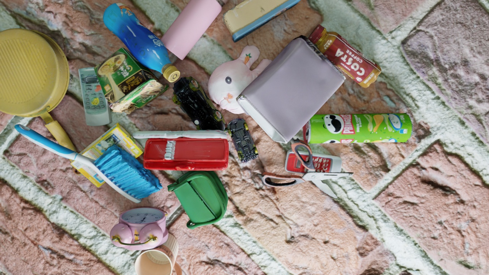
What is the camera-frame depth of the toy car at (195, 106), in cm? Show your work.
Edge pixels: (180, 78), (222, 130)
Actual size parallel to the image plane: about 15.5 cm
Apparent size = sqrt((222 - 180)^2 + (130 - 78)^2) = 67 px
Focal length: about 350 px
Depth = focal length * actual size / apparent size = 350 * 15.5 / 67 = 81.0 cm
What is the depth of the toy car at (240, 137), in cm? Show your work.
Edge pixels: (233, 119), (250, 160)
Actual size parallel to the image plane: about 10.4 cm
Apparent size = sqrt((250 - 233)^2 + (160 - 119)^2) = 44 px
Depth = focal length * actual size / apparent size = 350 * 10.4 / 44 = 82.7 cm
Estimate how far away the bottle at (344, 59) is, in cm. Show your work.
Edge pixels: (312, 30), (375, 80)
Actual size parallel to the image plane: about 18.0 cm
Apparent size = sqrt((375 - 312)^2 + (80 - 30)^2) = 80 px
Depth = focal length * actual size / apparent size = 350 * 18.0 / 80 = 78.8 cm
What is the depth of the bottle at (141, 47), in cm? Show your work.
Edge pixels: (106, 8), (178, 79)
Actual size parallel to the image plane: about 21.3 cm
Apparent size = sqrt((178 - 106)^2 + (79 - 8)^2) = 101 px
Depth = focal length * actual size / apparent size = 350 * 21.3 / 101 = 73.8 cm
